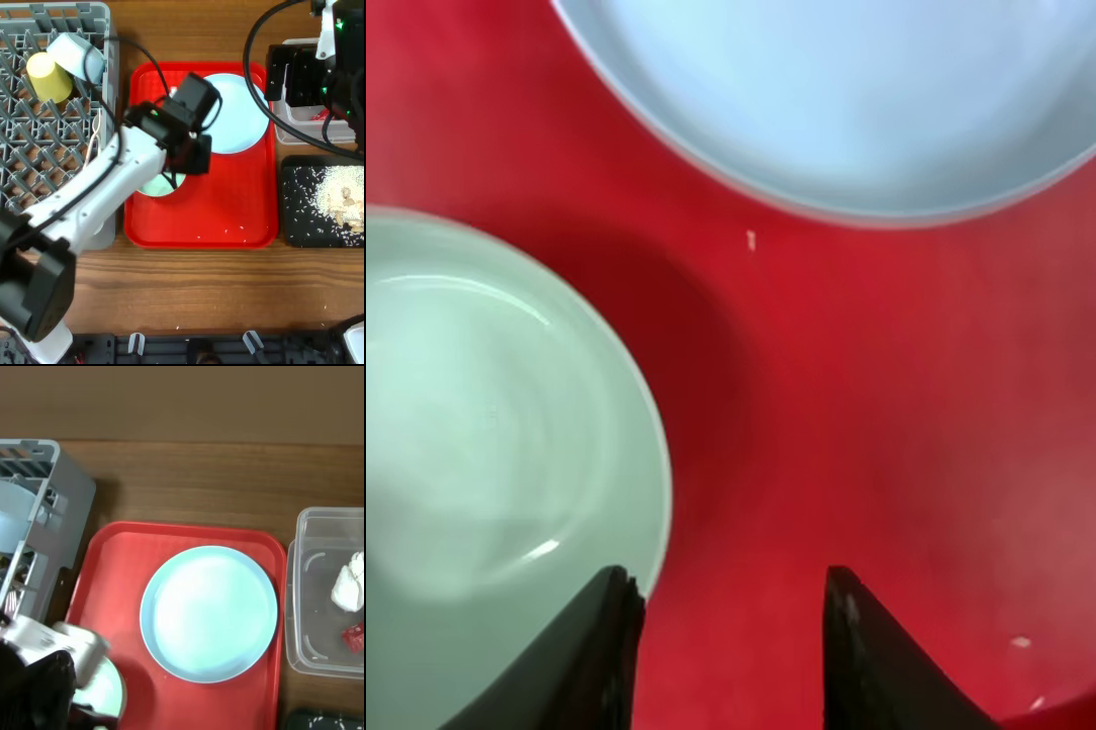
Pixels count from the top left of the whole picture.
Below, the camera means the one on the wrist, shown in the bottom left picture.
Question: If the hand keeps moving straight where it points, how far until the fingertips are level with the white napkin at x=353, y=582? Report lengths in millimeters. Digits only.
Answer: 289

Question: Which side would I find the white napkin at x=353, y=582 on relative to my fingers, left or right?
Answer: right

